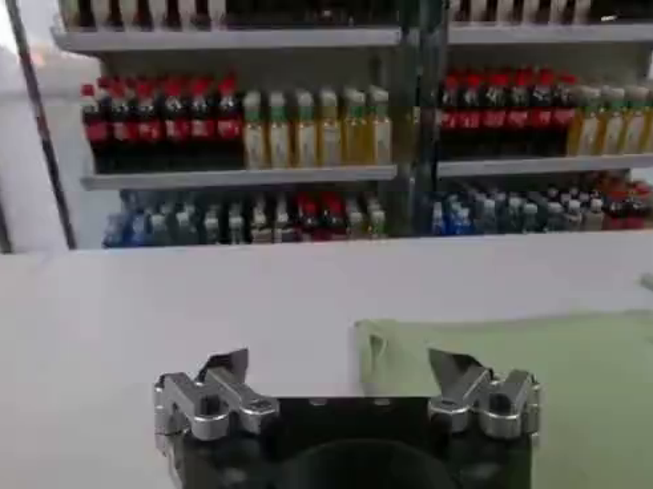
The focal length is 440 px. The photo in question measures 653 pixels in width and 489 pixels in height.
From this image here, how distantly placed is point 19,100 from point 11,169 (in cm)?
28.7

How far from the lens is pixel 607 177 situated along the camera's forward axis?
1.548 m

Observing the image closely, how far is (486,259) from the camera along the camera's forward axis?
0.536 m

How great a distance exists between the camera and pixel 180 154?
1.237 m

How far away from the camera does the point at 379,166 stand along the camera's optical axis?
127.2 centimetres

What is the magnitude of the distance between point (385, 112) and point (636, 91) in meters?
0.755

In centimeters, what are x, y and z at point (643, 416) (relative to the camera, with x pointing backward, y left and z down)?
(-30.3, -21.7, 11.8)

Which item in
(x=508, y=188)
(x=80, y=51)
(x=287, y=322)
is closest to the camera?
(x=287, y=322)

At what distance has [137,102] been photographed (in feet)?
3.842

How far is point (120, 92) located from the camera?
3.860 ft

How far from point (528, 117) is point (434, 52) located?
1.251 ft

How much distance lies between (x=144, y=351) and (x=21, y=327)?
0.444 feet

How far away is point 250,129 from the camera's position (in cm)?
122.0

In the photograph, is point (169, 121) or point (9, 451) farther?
point (169, 121)

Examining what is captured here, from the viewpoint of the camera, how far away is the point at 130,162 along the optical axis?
1.220 meters

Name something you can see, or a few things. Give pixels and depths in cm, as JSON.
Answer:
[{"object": "shirt", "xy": [555, 386], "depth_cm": 33.1}]

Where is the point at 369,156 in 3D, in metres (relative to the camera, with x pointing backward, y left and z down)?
(-1.288, -0.124, -0.257)

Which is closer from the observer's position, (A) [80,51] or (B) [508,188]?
(A) [80,51]
